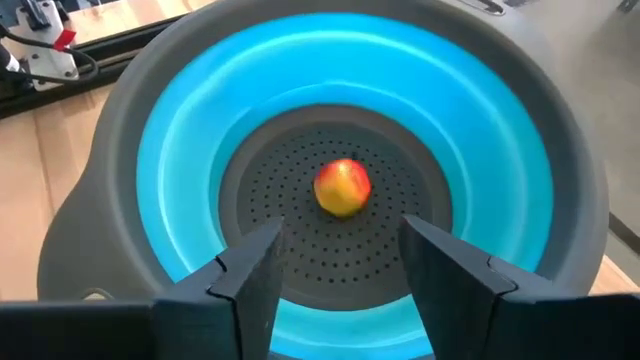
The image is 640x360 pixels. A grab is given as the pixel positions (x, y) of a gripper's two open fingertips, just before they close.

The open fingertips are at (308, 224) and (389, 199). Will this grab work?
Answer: No

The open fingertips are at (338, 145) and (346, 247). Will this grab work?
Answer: No

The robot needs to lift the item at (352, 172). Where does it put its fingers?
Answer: [[283, 192], [399, 191]]

